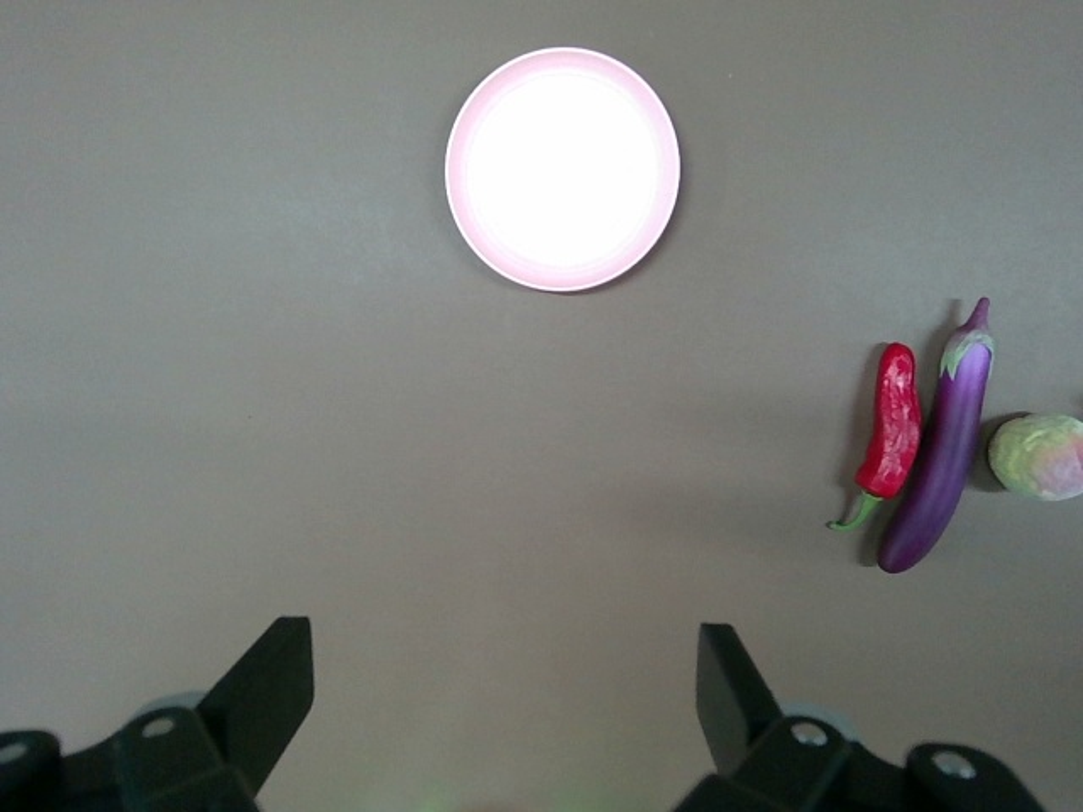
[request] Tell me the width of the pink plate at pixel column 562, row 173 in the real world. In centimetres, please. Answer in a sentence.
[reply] The pink plate at pixel column 562, row 173 is approximately 19.7 cm in width.
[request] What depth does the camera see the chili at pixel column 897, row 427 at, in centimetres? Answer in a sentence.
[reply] Measured from the camera, the chili at pixel column 897, row 427 is 56.2 cm away.
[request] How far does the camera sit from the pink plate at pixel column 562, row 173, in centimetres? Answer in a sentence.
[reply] In this image, the depth of the pink plate at pixel column 562, row 173 is roughly 56.5 cm.
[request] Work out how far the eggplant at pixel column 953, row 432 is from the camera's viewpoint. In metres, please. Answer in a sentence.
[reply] The eggplant at pixel column 953, row 432 sits 0.557 m from the camera.
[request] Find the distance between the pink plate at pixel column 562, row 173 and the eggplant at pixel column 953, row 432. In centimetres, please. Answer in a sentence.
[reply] The pink plate at pixel column 562, row 173 and the eggplant at pixel column 953, row 432 are 40.2 cm apart.
